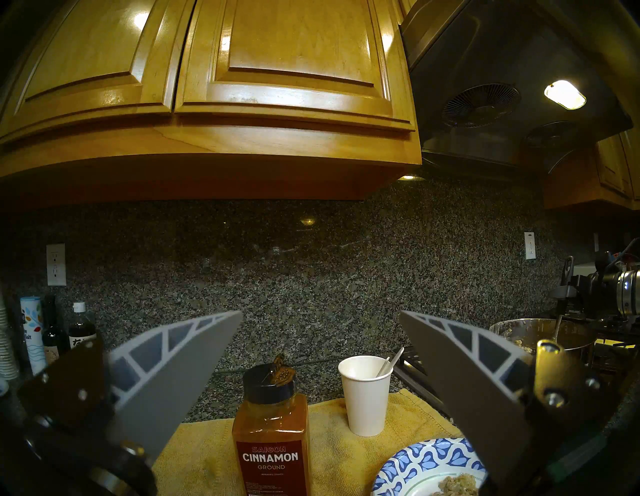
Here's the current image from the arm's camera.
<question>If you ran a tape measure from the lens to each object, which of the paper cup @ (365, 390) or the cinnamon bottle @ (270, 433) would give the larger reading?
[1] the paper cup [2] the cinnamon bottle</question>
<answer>1</answer>
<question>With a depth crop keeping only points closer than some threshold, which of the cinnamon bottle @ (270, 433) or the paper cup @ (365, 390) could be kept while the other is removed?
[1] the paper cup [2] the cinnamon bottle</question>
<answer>2</answer>
